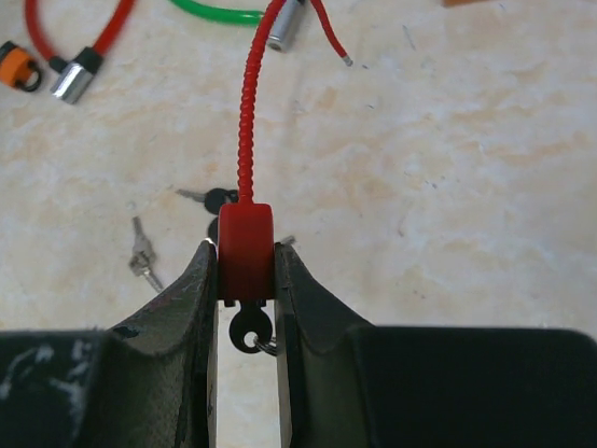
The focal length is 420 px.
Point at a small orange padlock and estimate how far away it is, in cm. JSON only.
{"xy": [14, 68], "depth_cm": 46.3}
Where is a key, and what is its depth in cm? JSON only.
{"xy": [143, 256], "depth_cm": 35.9}
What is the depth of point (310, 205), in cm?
32.0
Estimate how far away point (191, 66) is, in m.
0.395
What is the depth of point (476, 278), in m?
0.268
